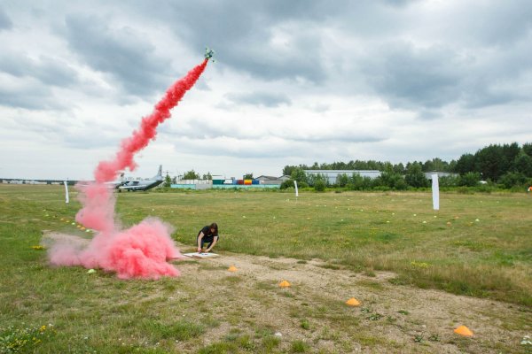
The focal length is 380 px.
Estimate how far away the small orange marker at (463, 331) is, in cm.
664.1
